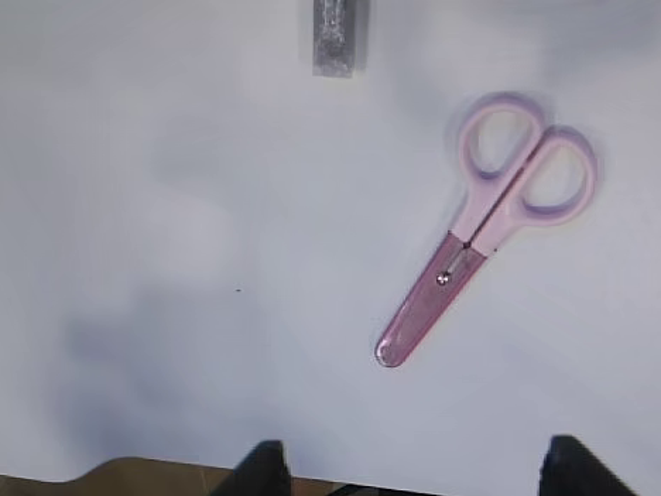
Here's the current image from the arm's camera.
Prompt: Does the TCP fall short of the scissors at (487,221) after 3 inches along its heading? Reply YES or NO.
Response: YES.

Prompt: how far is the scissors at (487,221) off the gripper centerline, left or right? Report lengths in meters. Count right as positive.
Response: 0.032

